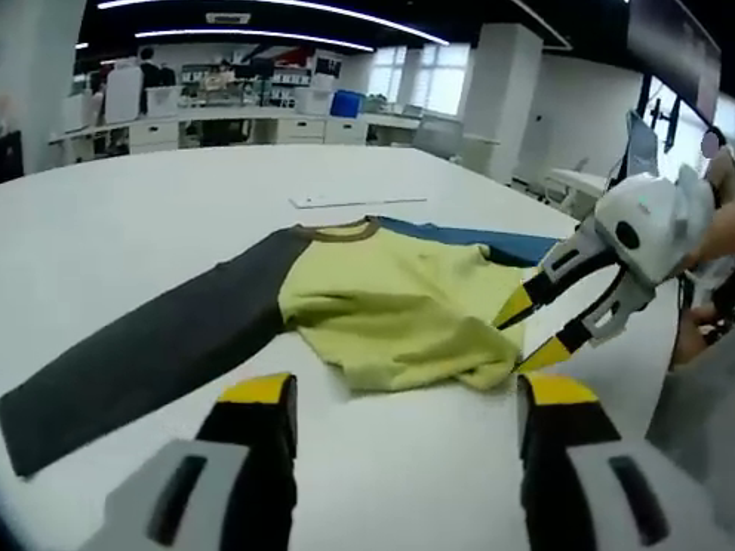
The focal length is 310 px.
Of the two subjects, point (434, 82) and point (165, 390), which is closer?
point (165, 390)

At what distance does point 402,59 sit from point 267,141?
4.846m

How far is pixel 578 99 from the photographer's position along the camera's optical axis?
11.932 feet

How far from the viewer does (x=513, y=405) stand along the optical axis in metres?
0.228

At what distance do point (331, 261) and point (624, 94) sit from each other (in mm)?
5465

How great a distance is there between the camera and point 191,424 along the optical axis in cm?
17.9

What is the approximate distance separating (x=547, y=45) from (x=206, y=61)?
6.561 metres

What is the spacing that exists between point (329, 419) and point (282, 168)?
68.2 centimetres

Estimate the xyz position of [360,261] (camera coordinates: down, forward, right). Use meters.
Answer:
(-0.018, 0.393, -0.008)

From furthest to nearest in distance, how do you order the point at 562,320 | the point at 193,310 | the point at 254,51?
the point at 254,51 > the point at 562,320 > the point at 193,310

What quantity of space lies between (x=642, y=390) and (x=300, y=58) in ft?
23.933

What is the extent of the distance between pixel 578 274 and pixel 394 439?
0.193 m

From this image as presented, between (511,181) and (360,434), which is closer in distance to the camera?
(360,434)

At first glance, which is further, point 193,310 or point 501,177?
point 501,177

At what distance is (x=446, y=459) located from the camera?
0.609 ft

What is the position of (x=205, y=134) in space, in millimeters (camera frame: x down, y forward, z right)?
(-1419, 2722, -1757)

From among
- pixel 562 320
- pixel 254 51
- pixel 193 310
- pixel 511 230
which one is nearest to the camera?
pixel 193 310

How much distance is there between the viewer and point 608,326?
0.600ft

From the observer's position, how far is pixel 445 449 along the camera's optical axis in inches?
7.62

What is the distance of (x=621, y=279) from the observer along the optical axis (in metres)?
0.182

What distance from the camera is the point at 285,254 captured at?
0.383m

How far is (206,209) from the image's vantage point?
0.478 metres

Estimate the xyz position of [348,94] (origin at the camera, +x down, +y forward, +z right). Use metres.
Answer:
(-1.601, 2.443, -0.203)
